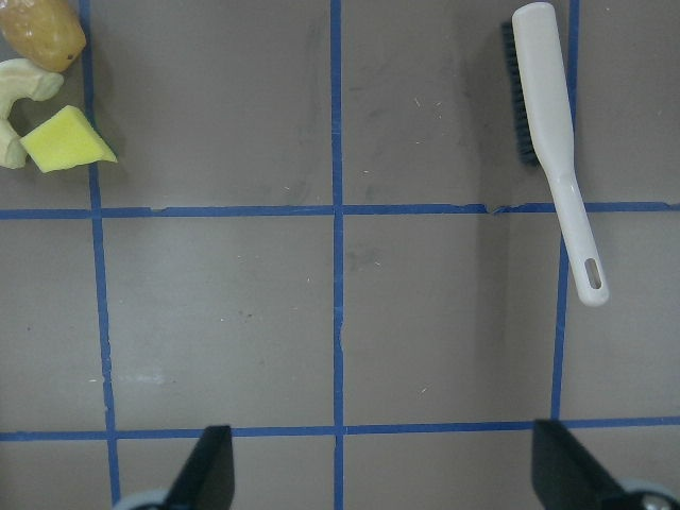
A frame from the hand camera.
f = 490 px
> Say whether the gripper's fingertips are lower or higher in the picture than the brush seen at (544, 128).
lower
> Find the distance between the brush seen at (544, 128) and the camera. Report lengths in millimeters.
448
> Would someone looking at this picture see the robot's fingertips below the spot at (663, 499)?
no
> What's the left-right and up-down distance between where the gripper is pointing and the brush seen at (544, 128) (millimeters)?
right 169, up 144
